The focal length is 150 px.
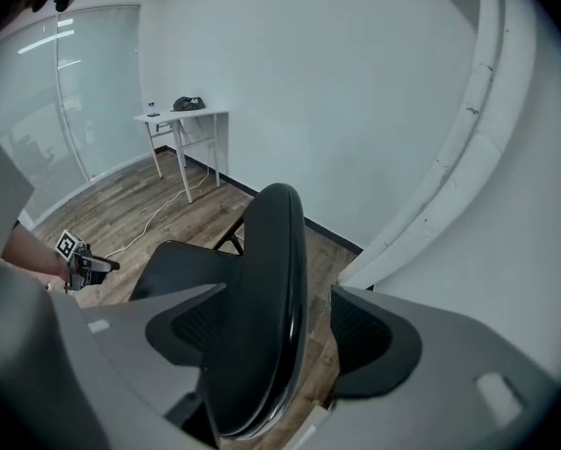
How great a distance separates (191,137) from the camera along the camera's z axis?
137.2 cm

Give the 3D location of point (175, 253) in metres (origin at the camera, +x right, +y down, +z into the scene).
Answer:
(-0.416, 0.120, 0.515)

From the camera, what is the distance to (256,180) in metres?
1.37

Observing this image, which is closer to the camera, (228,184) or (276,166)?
(276,166)

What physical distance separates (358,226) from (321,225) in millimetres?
309

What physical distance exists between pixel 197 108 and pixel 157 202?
1.02 metres

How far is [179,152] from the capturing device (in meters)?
0.94

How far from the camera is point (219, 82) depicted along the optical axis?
0.91 metres

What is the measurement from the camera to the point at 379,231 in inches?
39.21

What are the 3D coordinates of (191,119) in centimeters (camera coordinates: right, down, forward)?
(-97.2, -114.0, 122.7)

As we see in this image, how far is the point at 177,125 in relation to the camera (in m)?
0.80

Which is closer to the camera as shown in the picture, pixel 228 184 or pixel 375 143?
pixel 375 143

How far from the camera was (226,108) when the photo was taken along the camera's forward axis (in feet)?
3.44

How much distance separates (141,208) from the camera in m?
1.14

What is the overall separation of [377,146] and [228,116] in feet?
4.01

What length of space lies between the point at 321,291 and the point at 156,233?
1356 mm

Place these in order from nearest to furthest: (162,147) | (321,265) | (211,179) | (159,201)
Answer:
(321,265) → (159,201) → (211,179) → (162,147)

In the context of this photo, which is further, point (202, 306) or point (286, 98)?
point (286, 98)

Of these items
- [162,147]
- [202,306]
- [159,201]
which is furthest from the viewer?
[162,147]

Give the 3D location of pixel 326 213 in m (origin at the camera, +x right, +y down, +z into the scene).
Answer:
(0.370, -0.092, 1.161)

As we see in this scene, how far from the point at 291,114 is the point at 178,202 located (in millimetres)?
1297

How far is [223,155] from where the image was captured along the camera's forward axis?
1.40 meters

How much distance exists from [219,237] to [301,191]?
747 mm
